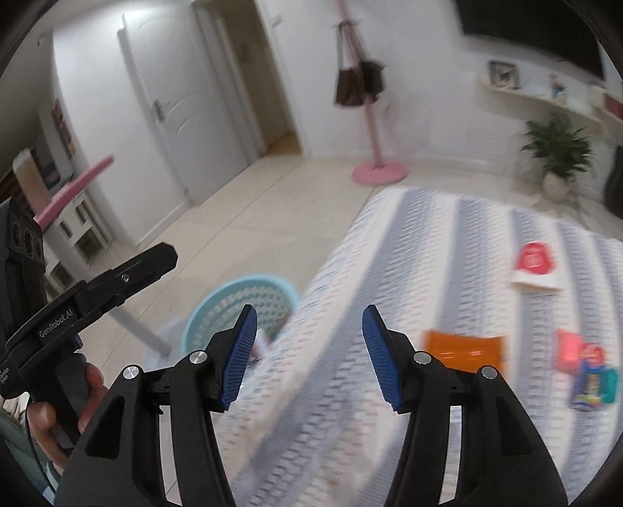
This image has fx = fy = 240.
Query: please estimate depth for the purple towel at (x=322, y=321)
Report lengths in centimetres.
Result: No purple towel in view, so I can't say.
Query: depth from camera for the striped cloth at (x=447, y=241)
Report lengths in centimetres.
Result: 36.1 cm.
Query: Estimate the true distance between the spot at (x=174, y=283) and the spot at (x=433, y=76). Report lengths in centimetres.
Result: Straight line: 191.8 cm.
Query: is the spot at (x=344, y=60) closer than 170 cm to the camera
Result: yes
